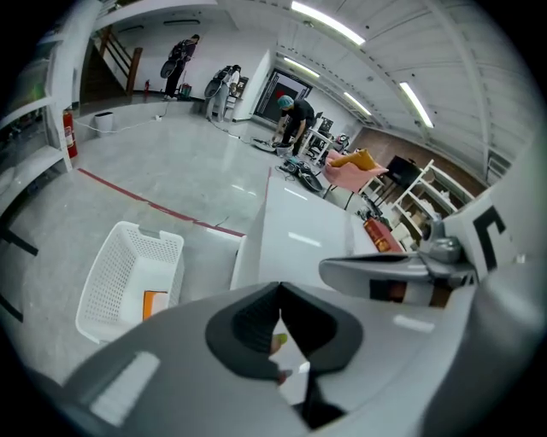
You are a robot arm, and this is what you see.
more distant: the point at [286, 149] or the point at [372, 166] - The point at [286, 149]
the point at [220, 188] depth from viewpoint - 92 centimetres
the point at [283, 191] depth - 37 centimetres
